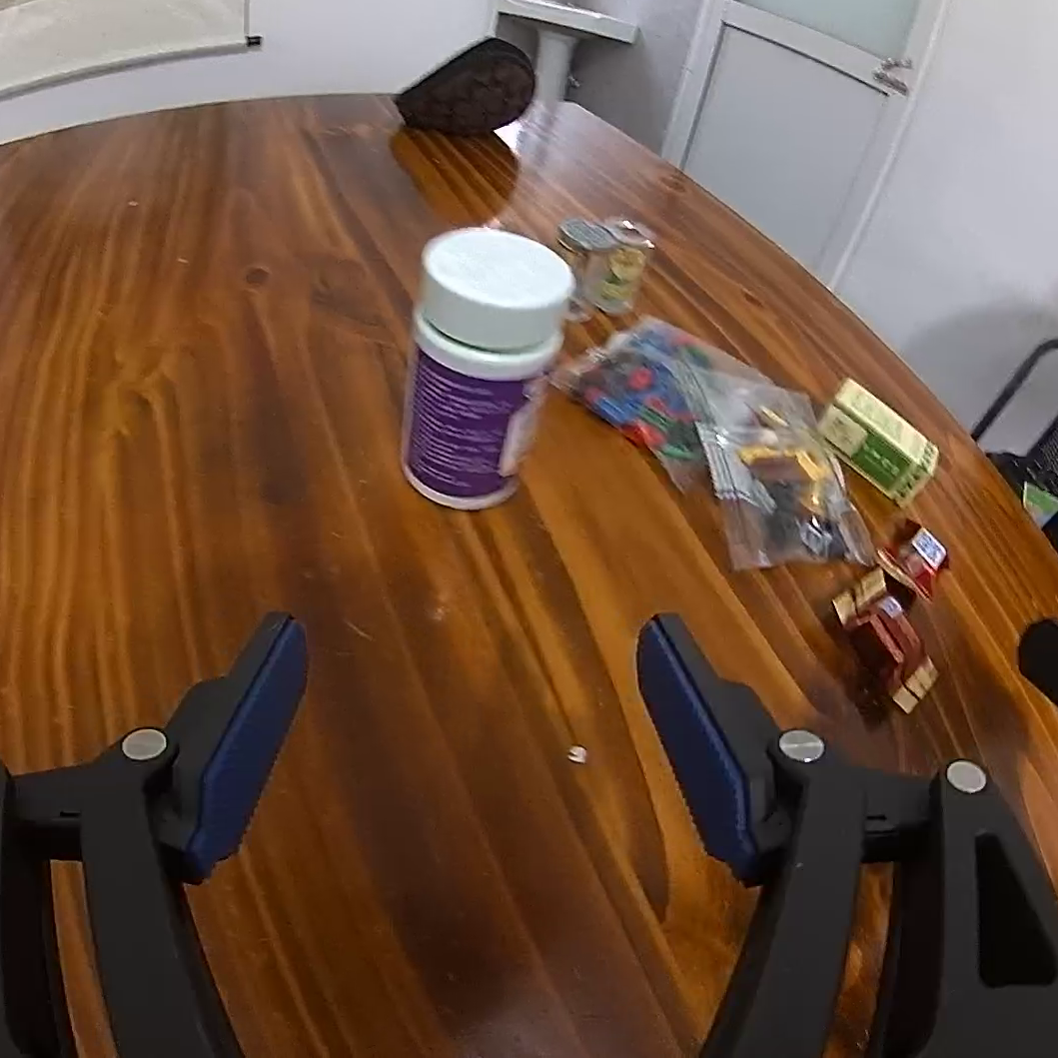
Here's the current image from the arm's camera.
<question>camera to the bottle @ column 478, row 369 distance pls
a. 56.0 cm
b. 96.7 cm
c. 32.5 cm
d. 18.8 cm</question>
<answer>d</answer>
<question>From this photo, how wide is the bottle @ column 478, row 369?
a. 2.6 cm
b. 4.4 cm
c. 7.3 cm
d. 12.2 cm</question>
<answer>b</answer>
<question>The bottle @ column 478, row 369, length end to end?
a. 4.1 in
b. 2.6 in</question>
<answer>a</answer>
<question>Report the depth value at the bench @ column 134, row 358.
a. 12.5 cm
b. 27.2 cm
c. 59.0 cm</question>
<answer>b</answer>
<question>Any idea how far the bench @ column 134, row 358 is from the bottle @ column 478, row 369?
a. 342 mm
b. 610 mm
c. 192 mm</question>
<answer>c</answer>
